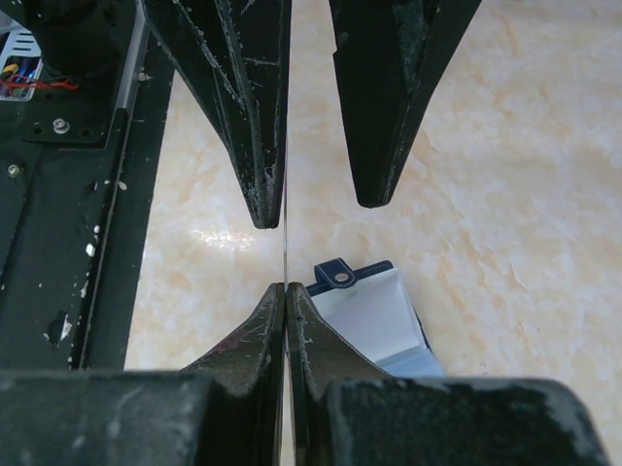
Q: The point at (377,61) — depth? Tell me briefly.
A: 12.1 centimeters.
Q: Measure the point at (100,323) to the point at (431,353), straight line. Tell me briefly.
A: Straight line: 24.4 centimeters.
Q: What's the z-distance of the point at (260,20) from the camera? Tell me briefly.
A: Looks like 8.9 centimeters.
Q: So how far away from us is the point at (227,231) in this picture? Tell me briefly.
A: The camera is 34.5 centimeters from the point at (227,231).
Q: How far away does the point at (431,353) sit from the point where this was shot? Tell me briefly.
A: Close to 31.2 centimeters.
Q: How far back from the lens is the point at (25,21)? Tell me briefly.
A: Roughly 32.2 centimeters from the viewpoint.
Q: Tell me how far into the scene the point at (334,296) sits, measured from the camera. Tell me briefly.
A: 31.3 centimeters or so.
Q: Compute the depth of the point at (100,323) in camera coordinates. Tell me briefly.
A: Somewhere near 30.2 centimeters.
